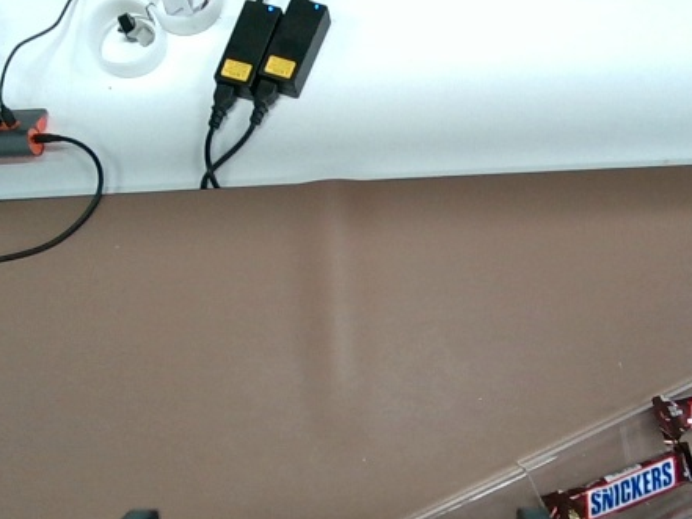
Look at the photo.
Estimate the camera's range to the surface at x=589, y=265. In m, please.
0.614 m
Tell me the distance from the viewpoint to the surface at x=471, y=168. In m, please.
0.669 m
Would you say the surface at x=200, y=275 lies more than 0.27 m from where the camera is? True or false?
true
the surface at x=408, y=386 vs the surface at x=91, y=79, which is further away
the surface at x=91, y=79
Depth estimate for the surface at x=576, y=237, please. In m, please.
0.629 m
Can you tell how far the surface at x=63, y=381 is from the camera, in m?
0.600 m
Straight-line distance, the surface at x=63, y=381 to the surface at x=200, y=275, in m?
0.159 m
